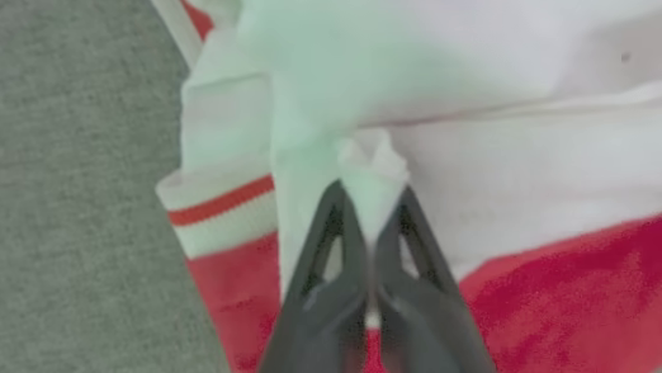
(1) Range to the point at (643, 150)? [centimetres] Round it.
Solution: roughly 11 cm
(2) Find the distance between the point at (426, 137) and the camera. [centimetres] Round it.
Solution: roughly 11 cm
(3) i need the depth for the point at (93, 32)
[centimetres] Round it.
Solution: roughly 11 cm
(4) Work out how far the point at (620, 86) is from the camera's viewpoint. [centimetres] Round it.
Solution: roughly 11 cm
